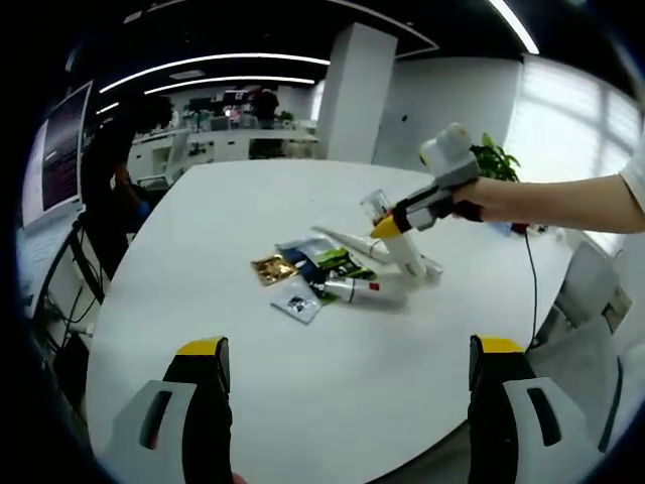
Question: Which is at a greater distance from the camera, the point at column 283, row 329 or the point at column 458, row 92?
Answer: The point at column 458, row 92

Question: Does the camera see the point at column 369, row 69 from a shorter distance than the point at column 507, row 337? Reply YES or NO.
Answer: NO

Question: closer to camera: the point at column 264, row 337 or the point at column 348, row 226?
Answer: The point at column 264, row 337

